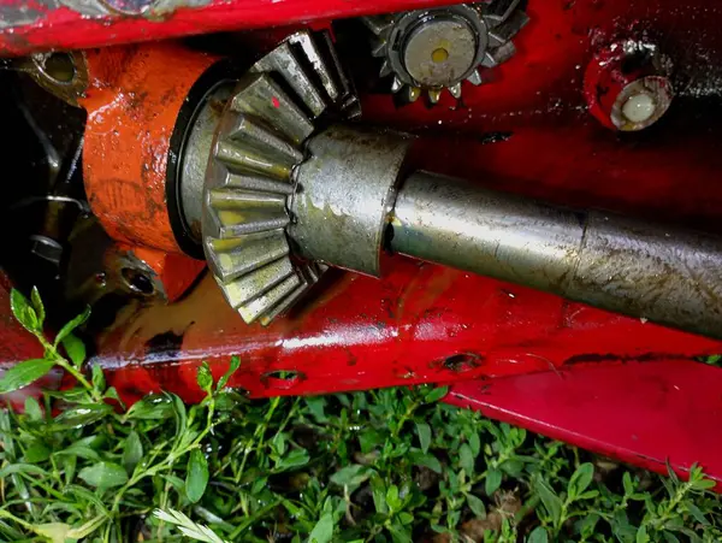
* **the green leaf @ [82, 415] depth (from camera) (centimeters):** 42
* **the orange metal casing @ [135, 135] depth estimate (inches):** 16
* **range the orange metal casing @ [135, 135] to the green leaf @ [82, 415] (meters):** 0.12
